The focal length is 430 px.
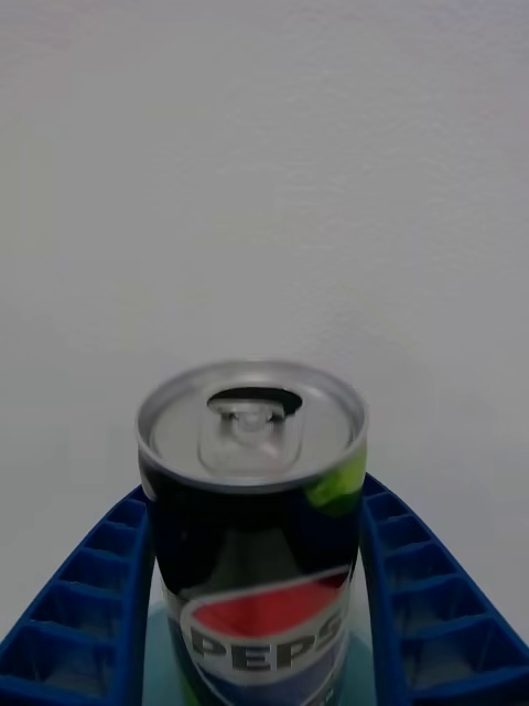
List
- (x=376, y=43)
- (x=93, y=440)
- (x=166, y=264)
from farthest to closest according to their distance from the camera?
(x=93, y=440) → (x=166, y=264) → (x=376, y=43)

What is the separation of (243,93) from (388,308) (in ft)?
0.378

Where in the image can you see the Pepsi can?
(254,519)

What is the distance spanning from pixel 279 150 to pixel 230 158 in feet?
0.073

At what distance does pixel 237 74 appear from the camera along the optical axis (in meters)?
0.185

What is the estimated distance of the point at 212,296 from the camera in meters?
0.215

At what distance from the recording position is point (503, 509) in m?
0.215

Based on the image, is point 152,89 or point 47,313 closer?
point 152,89

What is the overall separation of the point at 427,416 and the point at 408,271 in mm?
71

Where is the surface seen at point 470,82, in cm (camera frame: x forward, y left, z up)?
(17.3, -8.4, 11.0)

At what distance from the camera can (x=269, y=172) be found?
0.634 ft

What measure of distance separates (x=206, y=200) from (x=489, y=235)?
0.420 feet

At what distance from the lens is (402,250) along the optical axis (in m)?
0.196

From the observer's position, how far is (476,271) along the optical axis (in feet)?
0.629

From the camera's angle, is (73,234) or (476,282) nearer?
(476,282)

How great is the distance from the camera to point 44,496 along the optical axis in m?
0.277

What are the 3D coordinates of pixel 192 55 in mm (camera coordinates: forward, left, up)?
(187, 31, 131)

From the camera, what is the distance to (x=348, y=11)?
0.560 ft
